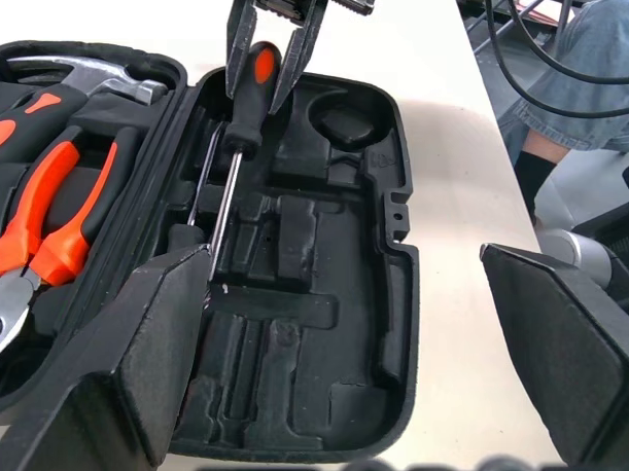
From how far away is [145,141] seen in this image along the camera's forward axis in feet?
0.775

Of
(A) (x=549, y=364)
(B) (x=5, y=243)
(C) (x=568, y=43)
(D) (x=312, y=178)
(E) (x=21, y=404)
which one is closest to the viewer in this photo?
(A) (x=549, y=364)

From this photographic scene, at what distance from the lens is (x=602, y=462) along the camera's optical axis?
6.2cm

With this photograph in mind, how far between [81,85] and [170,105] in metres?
0.065

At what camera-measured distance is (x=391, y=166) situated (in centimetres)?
25.0

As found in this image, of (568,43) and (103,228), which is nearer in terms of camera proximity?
(103,228)

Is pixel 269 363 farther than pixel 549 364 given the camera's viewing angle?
Yes

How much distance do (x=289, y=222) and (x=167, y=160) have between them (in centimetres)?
7.9

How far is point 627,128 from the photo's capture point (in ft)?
2.856

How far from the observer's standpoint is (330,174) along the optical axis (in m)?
0.253

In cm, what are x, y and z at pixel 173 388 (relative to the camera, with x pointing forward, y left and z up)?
(7.6, 2.6, -2.9)

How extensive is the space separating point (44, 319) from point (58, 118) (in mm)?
132

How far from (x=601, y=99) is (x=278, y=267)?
0.898 m

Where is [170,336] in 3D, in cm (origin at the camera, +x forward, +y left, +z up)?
(7.5, 2.7, -1.9)

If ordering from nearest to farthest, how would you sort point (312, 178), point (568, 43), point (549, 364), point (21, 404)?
point (549, 364)
point (21, 404)
point (312, 178)
point (568, 43)

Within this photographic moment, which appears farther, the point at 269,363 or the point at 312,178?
the point at 312,178

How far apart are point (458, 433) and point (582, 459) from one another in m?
0.134

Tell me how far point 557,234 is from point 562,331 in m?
0.385

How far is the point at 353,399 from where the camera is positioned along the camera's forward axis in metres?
0.181

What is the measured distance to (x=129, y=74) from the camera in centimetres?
28.4

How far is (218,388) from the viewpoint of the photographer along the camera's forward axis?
0.170 metres

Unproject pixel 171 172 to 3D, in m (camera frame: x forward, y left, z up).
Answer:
(0.229, 0.081, 0.036)

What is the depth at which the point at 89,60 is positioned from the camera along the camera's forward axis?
0.919ft
